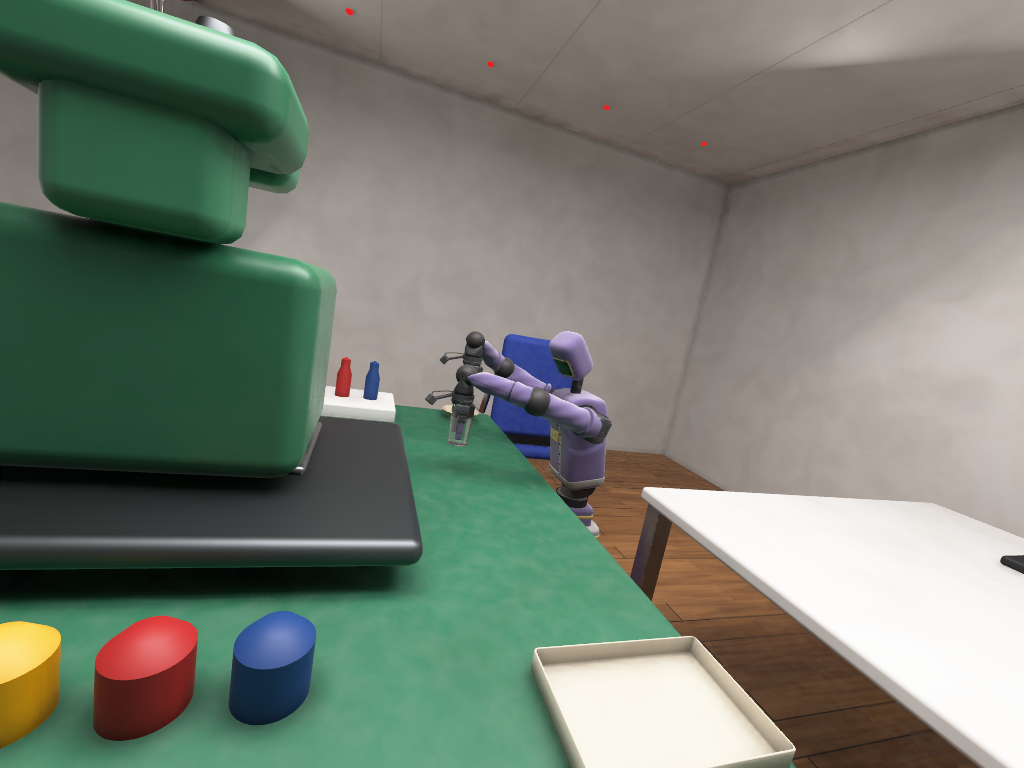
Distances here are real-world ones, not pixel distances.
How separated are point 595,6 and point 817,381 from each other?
3034 millimetres

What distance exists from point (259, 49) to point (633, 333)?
4333mm

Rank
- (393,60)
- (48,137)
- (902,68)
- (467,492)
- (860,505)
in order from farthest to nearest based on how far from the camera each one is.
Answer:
(393,60) → (902,68) → (860,505) → (467,492) → (48,137)

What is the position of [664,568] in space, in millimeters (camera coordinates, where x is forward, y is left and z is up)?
(2568, -892, -1079)

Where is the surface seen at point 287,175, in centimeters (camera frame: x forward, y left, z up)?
(91.1, 46.6, 43.3)

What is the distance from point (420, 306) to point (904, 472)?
12.380 ft

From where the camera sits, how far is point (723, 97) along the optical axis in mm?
3041

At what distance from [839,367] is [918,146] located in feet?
5.146

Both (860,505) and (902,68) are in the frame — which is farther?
(902,68)

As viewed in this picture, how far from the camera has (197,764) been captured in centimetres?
45.9

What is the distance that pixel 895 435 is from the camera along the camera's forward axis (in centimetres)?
293.2

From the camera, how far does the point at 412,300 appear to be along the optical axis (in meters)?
3.919

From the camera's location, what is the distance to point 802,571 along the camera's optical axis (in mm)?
1184

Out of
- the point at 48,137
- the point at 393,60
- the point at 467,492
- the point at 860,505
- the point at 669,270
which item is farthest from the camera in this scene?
the point at 669,270

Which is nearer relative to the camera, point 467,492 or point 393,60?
point 467,492

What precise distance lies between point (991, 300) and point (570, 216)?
9.771 ft

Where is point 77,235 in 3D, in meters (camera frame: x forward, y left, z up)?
(0.664, 0.657, 0.225)

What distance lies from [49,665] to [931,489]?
12.586ft

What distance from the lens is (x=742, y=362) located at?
4193 millimetres

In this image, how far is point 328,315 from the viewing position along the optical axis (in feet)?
3.274

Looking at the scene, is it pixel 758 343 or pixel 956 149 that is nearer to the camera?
pixel 956 149

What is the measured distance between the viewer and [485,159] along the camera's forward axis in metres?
3.849

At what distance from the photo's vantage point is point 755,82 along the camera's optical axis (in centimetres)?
280.8
